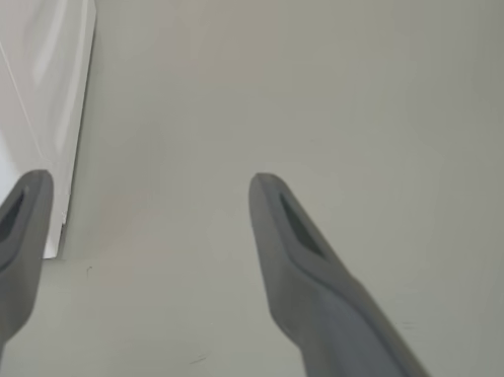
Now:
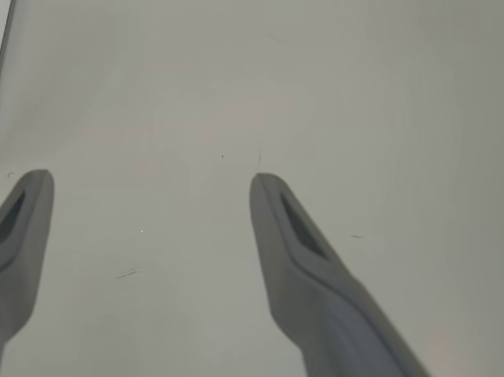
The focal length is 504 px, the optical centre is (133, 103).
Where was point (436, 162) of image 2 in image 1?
[471, 253]
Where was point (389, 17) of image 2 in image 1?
[417, 118]
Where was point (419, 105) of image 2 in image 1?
[451, 200]
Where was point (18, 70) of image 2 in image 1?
[90, 176]
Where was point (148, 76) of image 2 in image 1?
[204, 179]
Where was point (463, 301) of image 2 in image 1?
out of view
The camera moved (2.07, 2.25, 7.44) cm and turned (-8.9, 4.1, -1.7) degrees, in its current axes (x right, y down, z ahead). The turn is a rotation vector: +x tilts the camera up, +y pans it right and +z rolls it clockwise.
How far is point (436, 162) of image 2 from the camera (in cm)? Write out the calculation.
Match in image 1: (471, 253)
Lens distortion: too large to triangulate
Depth ≈ 39.4 cm
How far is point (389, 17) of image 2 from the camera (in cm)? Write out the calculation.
Match in image 1: (417, 118)
Lens distortion: small
Without the rotation = (417, 118) rotated by (8.9, -4.1, 1.7) degrees = (373, 48)
Shift in y = 48 − 17 = 31 px
Pixels from centre = 48 − 103 = -55 px
Depth = (focal length × move down − pixels from centre × move ahead) / shift = (504 × 2.25 − (-55) × 7.44) / 31 = (1134 − (-409.2)) / 31 = 1543.2 / 31 = 49.8 cm
